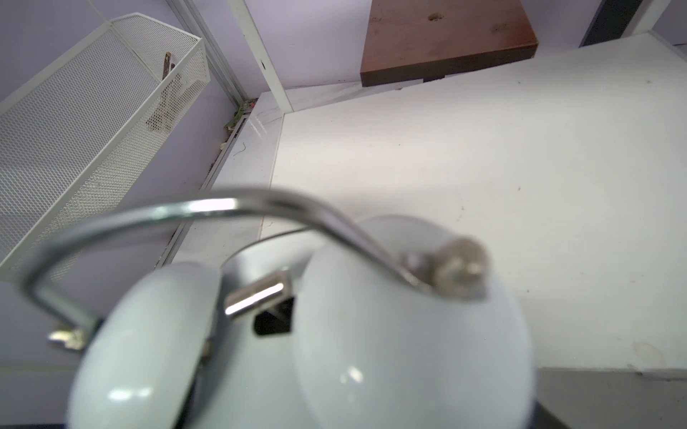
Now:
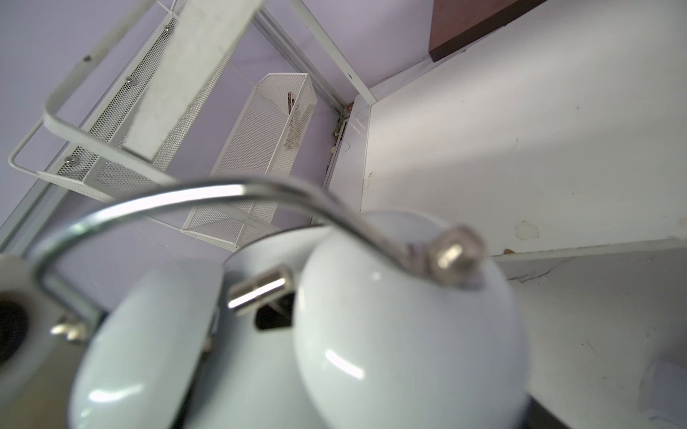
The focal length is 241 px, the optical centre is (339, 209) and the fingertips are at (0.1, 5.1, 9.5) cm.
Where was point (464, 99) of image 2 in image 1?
[399, 141]
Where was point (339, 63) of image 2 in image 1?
[252, 44]
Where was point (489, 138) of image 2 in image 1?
[426, 196]
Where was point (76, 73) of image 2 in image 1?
out of view
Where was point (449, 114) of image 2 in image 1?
[381, 152]
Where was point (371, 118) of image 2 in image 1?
[282, 127]
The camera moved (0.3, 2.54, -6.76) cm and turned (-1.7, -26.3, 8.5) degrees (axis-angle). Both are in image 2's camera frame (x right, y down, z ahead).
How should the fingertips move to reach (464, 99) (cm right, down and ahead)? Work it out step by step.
In image 1: (399, 141)
Lens distortion: small
With the camera's turn undone = (399, 141) rotated by (1.7, 26.3, -8.5) degrees = (528, 94)
Parallax in x = 528 - 464 = 64 px
Pixels from centre = 528 - 339 = 189 px
Depth = (focal length * move right - pixels from centre * move ahead) / parallax = (241 * 0.3 - 189 * (-6.76)) / 64 = (72.3 - (-1277.64)) / 64 = 1349.94 / 64 = 21.1 cm
Right of the camera: about 11.0 cm
Down from the camera: about -9.0 cm
Offset = (right, down, depth) - fingertips = (11.0, -9.0, 21.1) - (0.1, 5.1, 9.5) = (10.9, -14.1, 11.6) cm
Between the fingers? no
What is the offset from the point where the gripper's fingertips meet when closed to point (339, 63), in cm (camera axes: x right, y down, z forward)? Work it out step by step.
In image 1: (252, 44)
Lens distortion: small, but non-square pixels can throw off triangulation
Depth: about 26.6 cm
Right of the camera: about 0.0 cm
Down from the camera: about -15.1 cm
Offset = (right, down, depth) - fingertips = (0.0, -15.1, 26.6) - (0.1, 5.1, 9.5) = (-0.1, -20.2, 17.1) cm
Between the fingers? no
